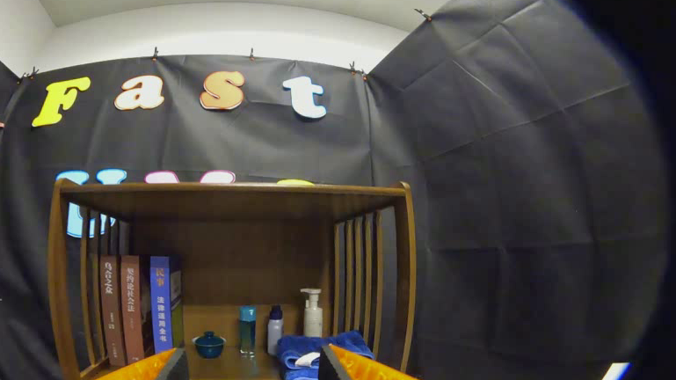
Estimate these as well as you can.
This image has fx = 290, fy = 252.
- Out of the point at (409,312) and the point at (367,330), which one is the farther away?
- The point at (367,330)
- Out of the point at (282,189) and the point at (488,284), which one is the farther away?
- The point at (488,284)
- What's the camera's distance to the point at (430,99)? (Unit: cm)
- 111.6 centimetres
- Camera-to-point at (44,283) range? (Unit: cm)
- 59.5 centimetres
